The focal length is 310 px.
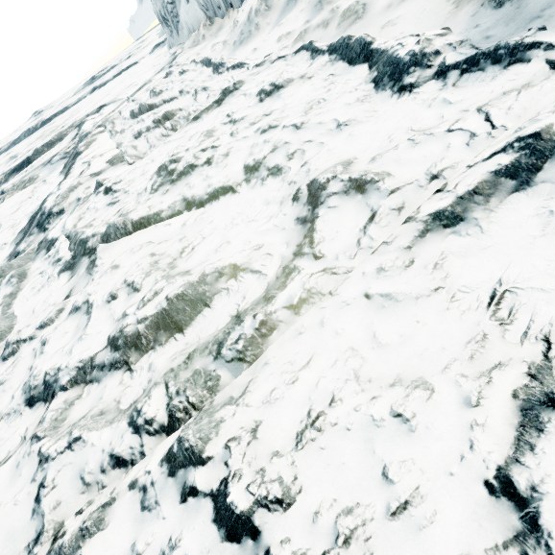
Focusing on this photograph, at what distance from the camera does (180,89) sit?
9.12 metres

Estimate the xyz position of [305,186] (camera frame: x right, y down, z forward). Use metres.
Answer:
(0.32, -1.04, 3.48)

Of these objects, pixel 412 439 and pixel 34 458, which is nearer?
pixel 412 439

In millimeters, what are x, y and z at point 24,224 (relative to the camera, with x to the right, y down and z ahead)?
(-6896, -1459, 8323)

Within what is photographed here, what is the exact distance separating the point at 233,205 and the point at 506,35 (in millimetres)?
3895

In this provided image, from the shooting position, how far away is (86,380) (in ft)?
11.0

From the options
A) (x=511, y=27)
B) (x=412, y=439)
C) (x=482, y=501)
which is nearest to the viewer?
(x=482, y=501)

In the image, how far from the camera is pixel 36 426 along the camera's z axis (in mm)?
3233

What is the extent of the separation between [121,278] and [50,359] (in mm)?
1239

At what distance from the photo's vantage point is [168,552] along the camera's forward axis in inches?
75.5

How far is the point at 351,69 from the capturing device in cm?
512

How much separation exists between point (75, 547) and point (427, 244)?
3442mm

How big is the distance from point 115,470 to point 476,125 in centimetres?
450

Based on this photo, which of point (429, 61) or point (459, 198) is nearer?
point (459, 198)

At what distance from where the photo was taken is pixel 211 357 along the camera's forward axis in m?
2.66

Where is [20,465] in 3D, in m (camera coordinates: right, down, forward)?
(-2.42, 1.76, 2.93)

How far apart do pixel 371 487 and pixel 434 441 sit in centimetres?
42

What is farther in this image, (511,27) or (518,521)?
(511,27)

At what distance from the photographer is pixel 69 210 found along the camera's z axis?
6.88 meters

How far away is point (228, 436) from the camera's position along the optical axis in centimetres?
210

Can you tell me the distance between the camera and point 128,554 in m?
2.04

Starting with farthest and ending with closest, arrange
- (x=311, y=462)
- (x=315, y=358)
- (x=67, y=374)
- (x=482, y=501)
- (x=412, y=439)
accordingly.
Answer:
1. (x=67, y=374)
2. (x=315, y=358)
3. (x=311, y=462)
4. (x=412, y=439)
5. (x=482, y=501)

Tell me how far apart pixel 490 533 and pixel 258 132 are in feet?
16.7
